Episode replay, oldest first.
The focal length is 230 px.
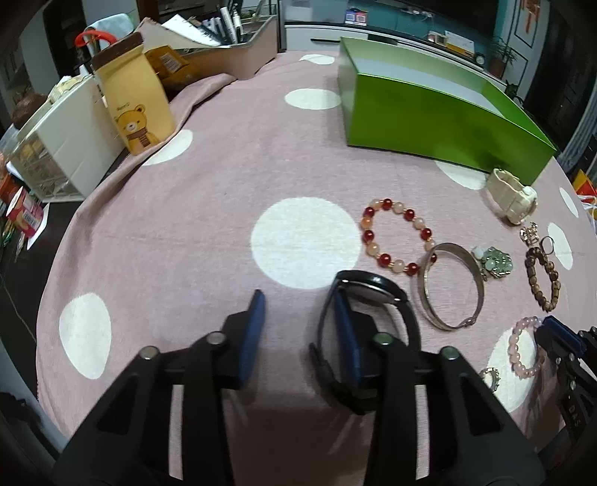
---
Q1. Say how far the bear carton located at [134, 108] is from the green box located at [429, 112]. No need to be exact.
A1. 282 mm

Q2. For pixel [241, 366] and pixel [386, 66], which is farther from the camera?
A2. Pixel [386, 66]

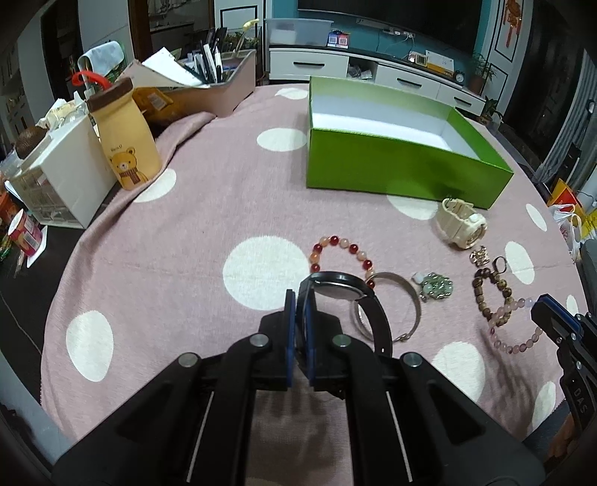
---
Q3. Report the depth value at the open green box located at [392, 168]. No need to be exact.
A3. 217 mm

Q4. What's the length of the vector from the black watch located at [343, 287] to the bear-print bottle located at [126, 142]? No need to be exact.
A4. 275 mm

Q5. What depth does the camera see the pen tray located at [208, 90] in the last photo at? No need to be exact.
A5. 305 mm

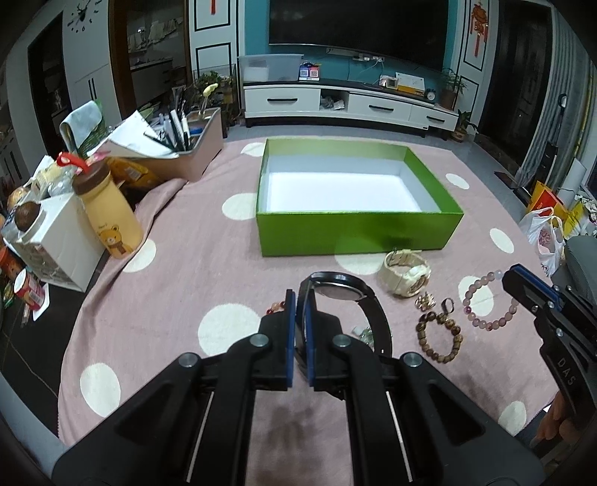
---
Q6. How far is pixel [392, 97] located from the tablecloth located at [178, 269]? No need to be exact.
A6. 2023 mm

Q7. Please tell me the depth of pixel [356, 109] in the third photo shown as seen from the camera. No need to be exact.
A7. 1659 mm

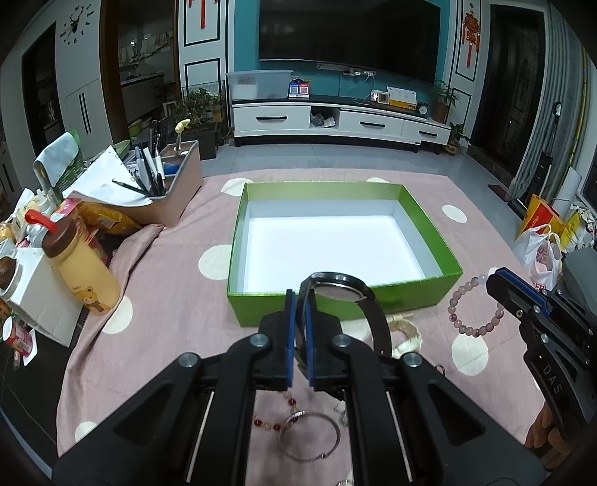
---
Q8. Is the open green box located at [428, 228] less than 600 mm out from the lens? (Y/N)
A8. Y

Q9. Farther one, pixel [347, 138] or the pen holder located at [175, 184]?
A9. Pixel [347, 138]

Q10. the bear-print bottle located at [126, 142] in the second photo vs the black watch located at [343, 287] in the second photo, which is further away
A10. The bear-print bottle

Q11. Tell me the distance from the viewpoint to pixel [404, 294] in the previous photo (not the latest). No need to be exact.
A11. 243 mm

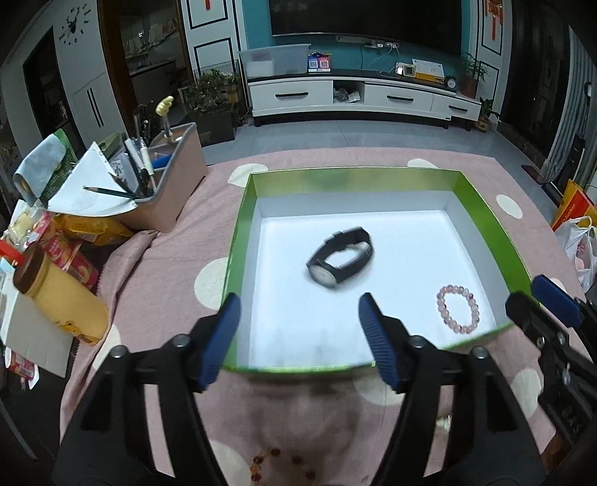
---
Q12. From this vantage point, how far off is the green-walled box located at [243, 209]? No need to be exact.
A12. 214 mm

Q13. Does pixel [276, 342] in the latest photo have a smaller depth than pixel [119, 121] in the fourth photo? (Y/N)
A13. Y

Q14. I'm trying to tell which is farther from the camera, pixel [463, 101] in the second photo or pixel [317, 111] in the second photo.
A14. Pixel [463, 101] in the second photo

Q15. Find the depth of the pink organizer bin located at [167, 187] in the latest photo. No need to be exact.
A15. 286 mm

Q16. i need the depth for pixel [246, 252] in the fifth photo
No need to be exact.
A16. 217 mm

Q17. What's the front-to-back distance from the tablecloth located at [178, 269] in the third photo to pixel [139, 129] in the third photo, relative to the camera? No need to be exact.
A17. 84 mm

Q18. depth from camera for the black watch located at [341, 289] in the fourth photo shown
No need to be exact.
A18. 115 mm

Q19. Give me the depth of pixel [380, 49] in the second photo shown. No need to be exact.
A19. 1430 mm

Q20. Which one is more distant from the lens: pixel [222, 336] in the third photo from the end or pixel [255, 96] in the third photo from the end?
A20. Pixel [255, 96] in the third photo from the end

